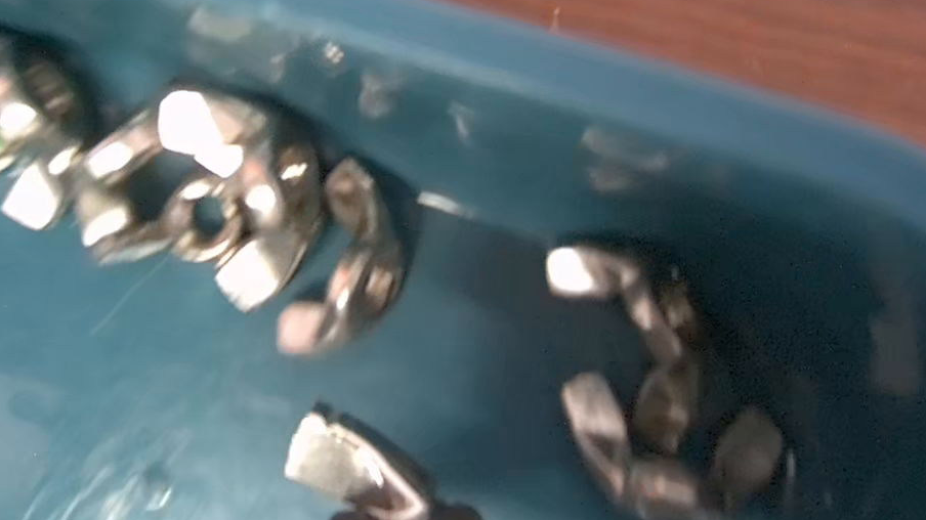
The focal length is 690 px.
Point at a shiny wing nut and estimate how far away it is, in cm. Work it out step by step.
Pixel: (319, 325)
Endpoints: (323, 351), (378, 190)
Span in the image = √((378 - 323)² + (351 - 190)²) = 170 px
Real span ≈ 2.9 cm
Distance from the camera = focal length × real span / span in the image = 690 × 2.9 / 170 = 11.8 cm
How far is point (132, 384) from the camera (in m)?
0.134
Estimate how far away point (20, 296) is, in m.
0.140
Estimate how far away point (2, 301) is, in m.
0.141
